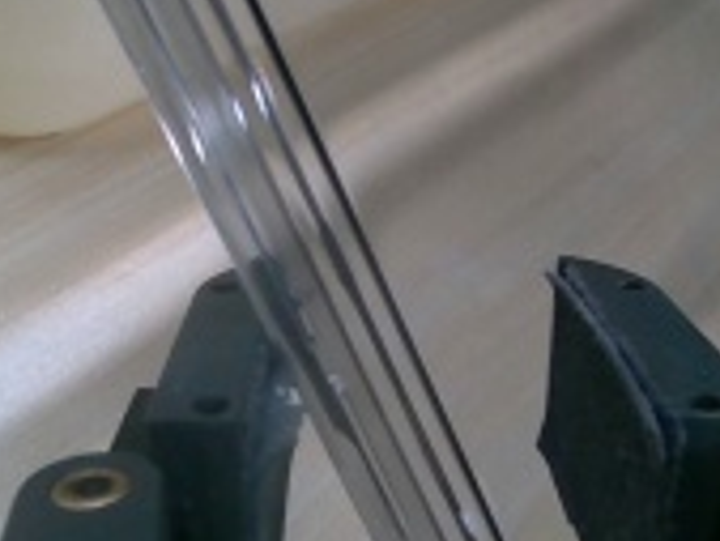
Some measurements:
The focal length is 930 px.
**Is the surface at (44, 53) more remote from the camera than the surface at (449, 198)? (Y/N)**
N

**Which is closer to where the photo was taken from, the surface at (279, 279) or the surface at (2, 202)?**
The surface at (279, 279)

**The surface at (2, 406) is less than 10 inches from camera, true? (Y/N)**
Y

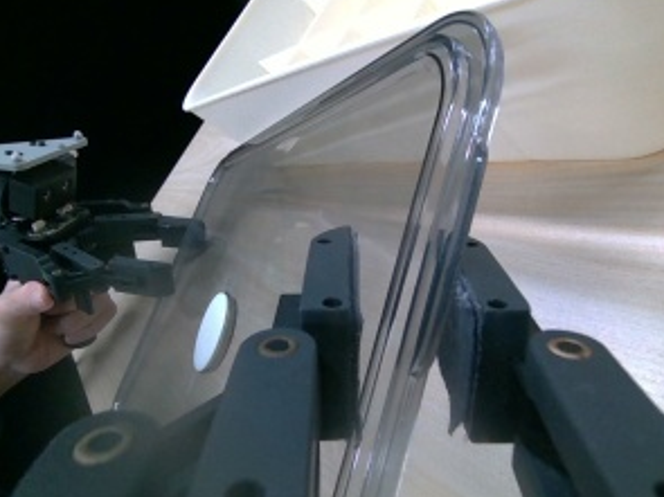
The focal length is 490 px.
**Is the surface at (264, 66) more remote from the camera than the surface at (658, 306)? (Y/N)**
Y

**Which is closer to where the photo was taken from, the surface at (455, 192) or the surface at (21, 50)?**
The surface at (455, 192)

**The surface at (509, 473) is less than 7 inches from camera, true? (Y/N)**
Y

